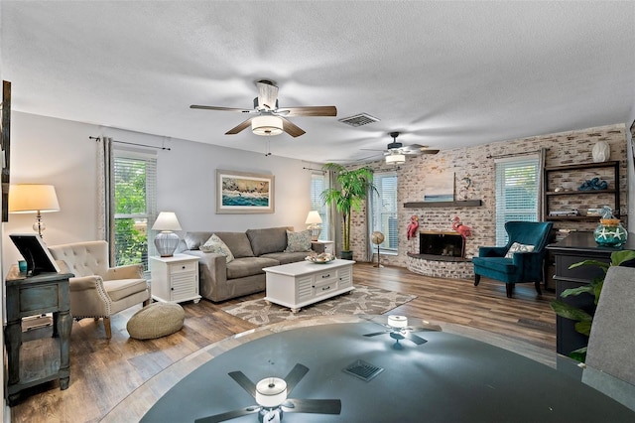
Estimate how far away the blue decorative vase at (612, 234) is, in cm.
210.7
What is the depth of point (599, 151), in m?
4.29
